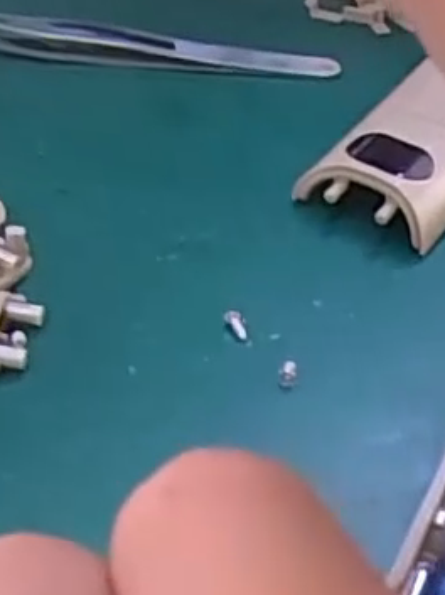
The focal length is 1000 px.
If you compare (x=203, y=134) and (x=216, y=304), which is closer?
(x=216, y=304)

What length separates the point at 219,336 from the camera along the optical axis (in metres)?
0.200

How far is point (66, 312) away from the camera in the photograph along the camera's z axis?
20.1 centimetres

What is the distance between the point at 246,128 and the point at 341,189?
44 millimetres

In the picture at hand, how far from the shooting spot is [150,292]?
20.9cm

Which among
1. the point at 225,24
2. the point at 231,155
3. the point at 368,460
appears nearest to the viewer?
the point at 368,460

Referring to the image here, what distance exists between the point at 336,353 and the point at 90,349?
0.157 feet

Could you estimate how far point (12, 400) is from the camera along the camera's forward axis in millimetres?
184

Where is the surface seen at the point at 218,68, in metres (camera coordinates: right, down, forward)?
(-0.001, -0.064, 0.278)

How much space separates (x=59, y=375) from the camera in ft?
0.622

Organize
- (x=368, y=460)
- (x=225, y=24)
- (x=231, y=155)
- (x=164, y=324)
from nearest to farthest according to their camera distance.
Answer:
(x=368, y=460) < (x=164, y=324) < (x=231, y=155) < (x=225, y=24)

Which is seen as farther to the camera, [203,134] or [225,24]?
[225,24]

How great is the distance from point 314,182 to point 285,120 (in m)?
0.039

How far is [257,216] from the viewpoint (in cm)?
23.0

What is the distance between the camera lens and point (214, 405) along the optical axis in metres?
0.188

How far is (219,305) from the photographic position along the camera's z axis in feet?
0.676

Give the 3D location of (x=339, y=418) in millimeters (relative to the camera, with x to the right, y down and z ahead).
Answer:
(22, 23, 185)

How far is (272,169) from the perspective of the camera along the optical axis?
246mm

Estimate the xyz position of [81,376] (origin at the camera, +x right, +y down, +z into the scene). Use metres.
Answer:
(-0.026, 0.015, 0.190)

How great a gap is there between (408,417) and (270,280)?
0.150 feet

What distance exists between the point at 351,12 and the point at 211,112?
7.1 centimetres

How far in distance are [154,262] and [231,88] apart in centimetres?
7.9

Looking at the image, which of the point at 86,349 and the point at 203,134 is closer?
the point at 86,349
